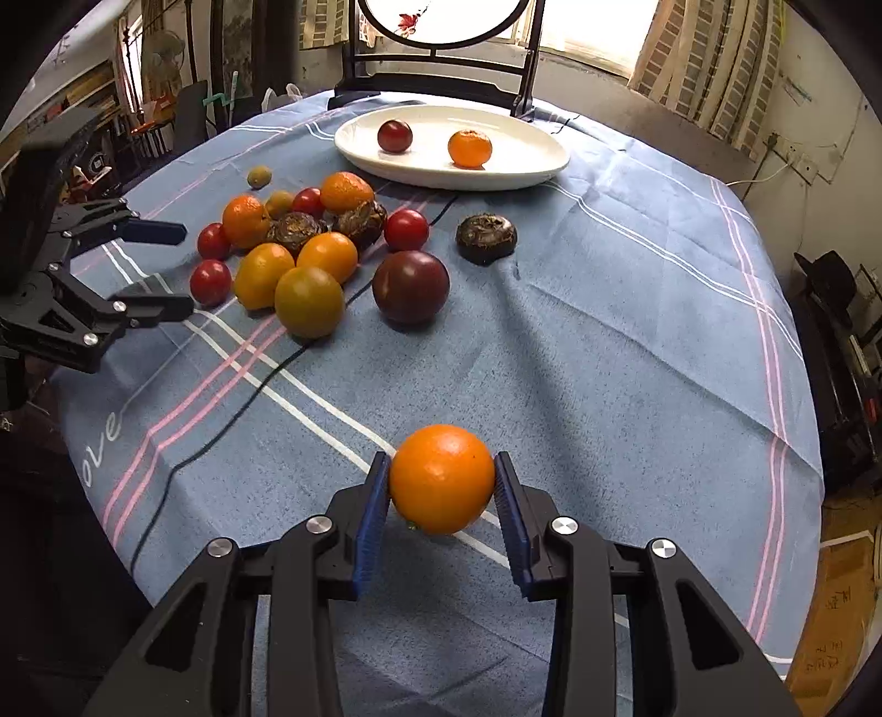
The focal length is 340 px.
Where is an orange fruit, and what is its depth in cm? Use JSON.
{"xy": [442, 474], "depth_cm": 10.5}
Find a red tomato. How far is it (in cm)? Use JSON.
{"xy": [209, 282], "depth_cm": 17.2}
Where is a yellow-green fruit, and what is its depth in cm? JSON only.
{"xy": [310, 304], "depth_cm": 15.7}
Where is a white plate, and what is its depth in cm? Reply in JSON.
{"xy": [528, 155], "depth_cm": 32.8}
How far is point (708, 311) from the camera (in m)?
0.22
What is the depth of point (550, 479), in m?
0.14
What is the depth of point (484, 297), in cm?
20.3
